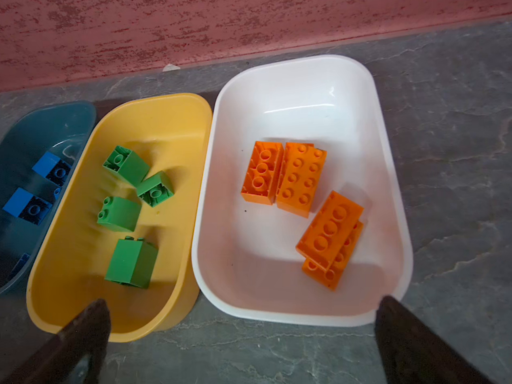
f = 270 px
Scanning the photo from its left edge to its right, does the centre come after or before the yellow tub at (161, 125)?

after

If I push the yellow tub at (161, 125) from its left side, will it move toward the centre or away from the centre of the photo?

toward the centre

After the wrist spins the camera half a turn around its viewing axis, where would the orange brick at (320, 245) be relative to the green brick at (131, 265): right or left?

left

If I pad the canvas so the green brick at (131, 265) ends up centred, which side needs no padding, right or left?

right

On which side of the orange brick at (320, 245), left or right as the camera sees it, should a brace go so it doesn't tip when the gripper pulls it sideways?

left

